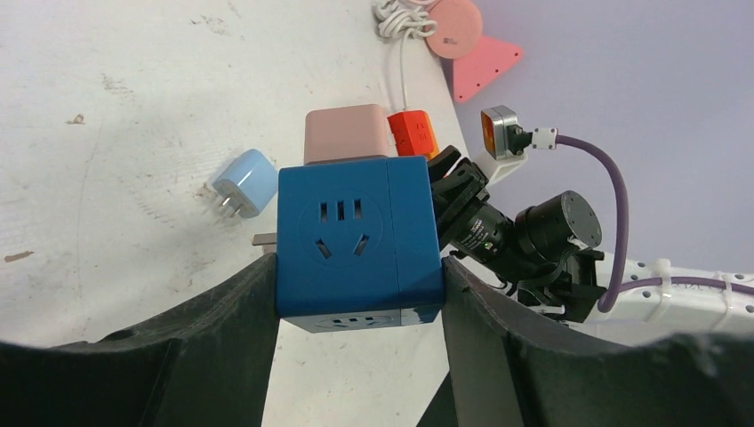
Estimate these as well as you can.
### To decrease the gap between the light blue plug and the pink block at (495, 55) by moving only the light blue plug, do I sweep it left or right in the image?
right

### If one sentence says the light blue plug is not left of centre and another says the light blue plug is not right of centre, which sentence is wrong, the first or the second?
the first

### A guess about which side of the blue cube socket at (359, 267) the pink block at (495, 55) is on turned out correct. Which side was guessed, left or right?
right

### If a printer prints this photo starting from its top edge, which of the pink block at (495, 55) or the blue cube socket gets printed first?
the pink block

